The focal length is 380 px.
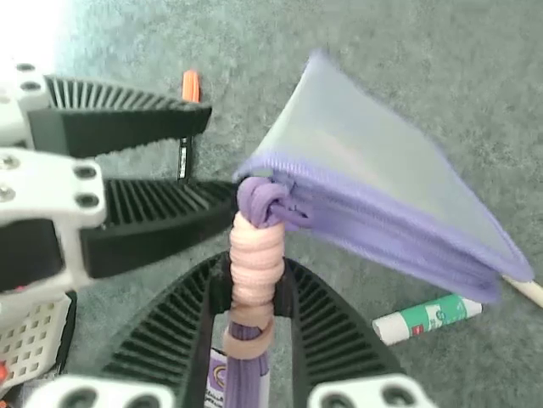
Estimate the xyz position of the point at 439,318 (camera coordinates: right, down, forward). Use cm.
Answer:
(11.9, 8.5, 28.6)

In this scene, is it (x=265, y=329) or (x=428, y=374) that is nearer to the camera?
(x=265, y=329)

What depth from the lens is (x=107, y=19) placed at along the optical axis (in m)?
0.334

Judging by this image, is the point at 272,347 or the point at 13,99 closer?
the point at 13,99

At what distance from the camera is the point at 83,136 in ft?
0.489

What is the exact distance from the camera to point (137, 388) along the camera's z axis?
7.2 centimetres

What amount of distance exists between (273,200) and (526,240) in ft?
0.982

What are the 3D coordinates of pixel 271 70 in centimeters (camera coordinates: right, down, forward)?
(-0.7, -11.7, 33.4)

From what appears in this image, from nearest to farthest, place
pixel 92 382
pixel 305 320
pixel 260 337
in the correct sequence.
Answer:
pixel 92 382
pixel 305 320
pixel 260 337

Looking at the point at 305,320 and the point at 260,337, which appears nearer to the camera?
the point at 305,320

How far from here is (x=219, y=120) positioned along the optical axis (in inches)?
12.72

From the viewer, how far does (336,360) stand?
84 mm

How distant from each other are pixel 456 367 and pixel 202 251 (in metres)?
0.218

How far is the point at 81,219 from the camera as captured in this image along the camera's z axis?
0.349ft

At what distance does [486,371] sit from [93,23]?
43.3 cm

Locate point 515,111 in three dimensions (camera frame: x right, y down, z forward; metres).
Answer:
(0.209, -0.082, 0.340)

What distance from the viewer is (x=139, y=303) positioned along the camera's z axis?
29.4cm

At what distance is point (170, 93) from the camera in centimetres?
32.5

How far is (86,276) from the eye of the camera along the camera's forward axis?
0.116 meters

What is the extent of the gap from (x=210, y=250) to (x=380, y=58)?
224 millimetres

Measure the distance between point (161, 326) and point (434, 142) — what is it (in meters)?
0.300

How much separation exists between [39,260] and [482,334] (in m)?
0.313

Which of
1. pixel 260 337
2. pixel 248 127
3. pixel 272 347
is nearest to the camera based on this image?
pixel 260 337
